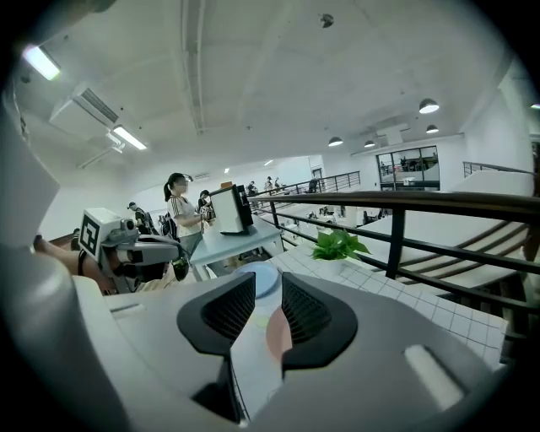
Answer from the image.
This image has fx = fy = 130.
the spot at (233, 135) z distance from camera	3.61 metres
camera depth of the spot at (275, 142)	4.17 metres
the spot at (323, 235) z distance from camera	0.52 metres
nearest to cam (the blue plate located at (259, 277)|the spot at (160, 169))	the blue plate located at (259, 277)
